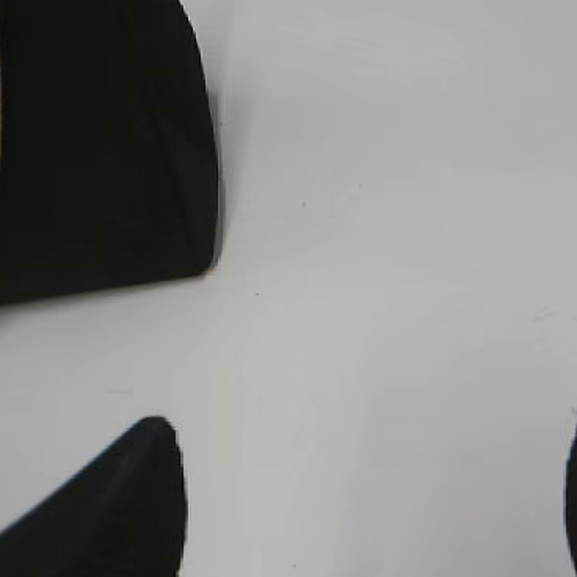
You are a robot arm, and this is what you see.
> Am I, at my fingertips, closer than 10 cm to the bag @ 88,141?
no
